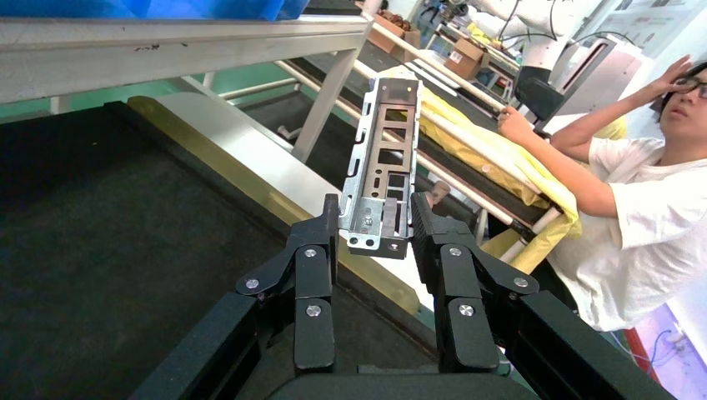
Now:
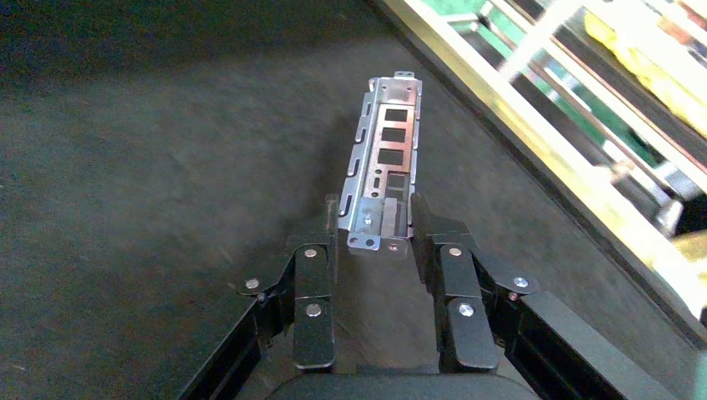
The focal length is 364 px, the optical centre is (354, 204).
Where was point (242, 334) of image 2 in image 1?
on the gripper
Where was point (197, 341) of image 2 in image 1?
on the gripper
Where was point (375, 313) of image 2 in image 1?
out of view
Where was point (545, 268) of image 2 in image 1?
hidden
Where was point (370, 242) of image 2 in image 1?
moved
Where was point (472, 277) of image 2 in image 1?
on the gripper
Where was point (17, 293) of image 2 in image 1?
out of view
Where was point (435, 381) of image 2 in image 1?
on the gripper
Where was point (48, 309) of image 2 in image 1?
out of view
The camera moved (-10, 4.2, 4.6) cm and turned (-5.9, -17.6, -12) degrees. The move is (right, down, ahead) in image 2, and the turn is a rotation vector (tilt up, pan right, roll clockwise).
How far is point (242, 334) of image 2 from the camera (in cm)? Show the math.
In image 1: it moves with the camera, so can't triangulate
Depth by eye ≈ 9.5 cm
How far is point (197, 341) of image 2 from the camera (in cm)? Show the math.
In image 1: it moves with the camera, so can't triangulate
Depth by eye ≈ 8.7 cm
